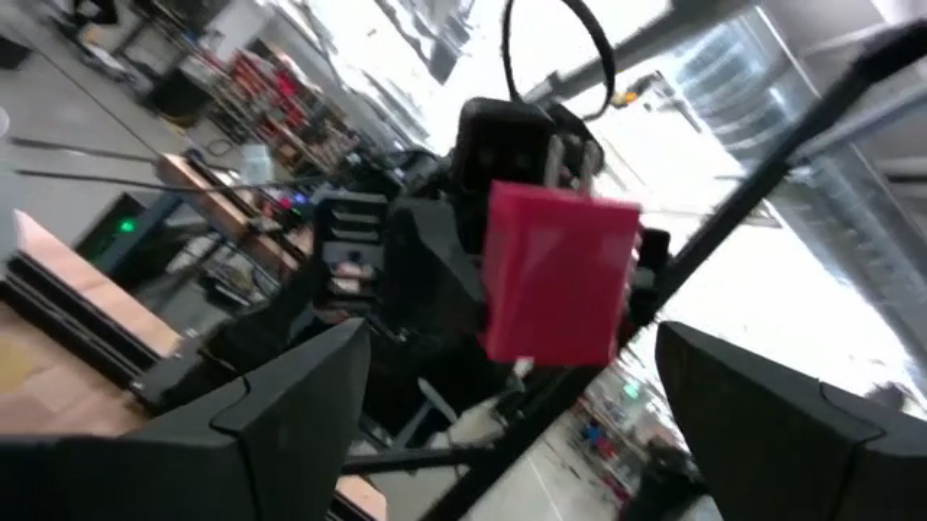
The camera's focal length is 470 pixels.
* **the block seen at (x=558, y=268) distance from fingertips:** 5 cm
